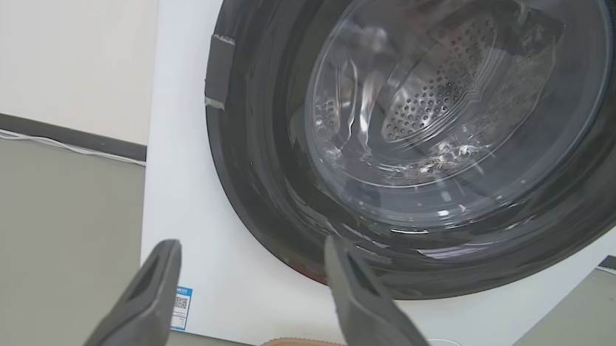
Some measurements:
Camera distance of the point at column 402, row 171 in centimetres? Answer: Its depth is about 48.9 centimeters.
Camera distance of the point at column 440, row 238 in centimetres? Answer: Its depth is about 49.6 centimeters.
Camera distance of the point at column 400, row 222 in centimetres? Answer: Its depth is about 49.3 centimeters.
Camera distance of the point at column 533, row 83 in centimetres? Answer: Its depth is about 45.7 centimeters.
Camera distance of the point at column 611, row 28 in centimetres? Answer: Its depth is about 41.9 centimeters.
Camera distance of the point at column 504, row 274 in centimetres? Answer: Its depth is about 49.5 centimeters.
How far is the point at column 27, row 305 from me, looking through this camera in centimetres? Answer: I'd say 50.3 centimeters.
